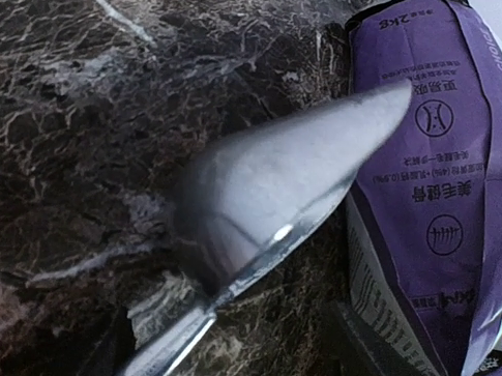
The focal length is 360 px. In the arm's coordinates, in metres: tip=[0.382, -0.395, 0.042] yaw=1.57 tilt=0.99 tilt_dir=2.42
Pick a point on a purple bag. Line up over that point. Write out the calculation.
Purple bag: at (451, 217)
Where the gripper would land: (174, 310)
Offset right in the image ≈ 0.122 m
Offset up in the image ≈ 0.026 m
Image right, in the arm's axes = (cos(yaw), sin(yaw)) = (cos(1.57), sin(1.57)) = (0.001, 1.000)
Image up, in the arm's axes = (-sin(yaw), cos(yaw)) = (-1.000, 0.001)
Move = offset right * image right + offset up * image up = 0.122 * (0.001, 1.000) + 0.026 * (-1.000, 0.001) = (-0.026, 0.122) m
Goal = tip + move = (0.382, -0.395) + (-0.026, 0.122) = (0.356, -0.273) m
Length of the move = sqrt((-0.026)^2 + 0.122^2) = 0.125 m
Lined up to begin with (within 0.02 m)? 0.125 >= 0.02, so no
